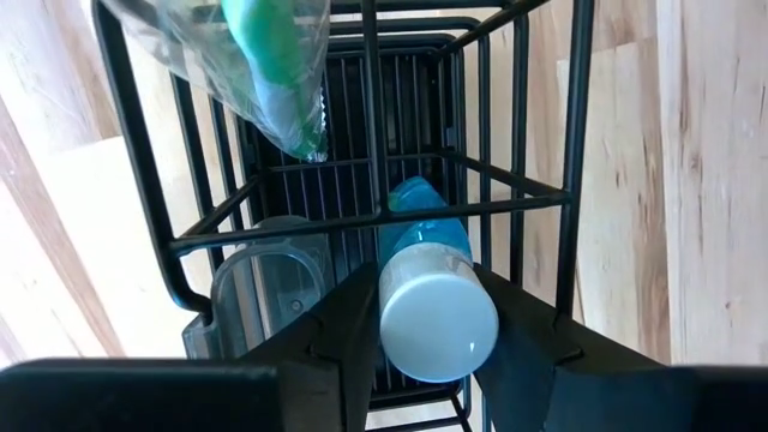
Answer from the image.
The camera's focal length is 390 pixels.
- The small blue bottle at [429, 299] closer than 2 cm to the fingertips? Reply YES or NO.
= NO
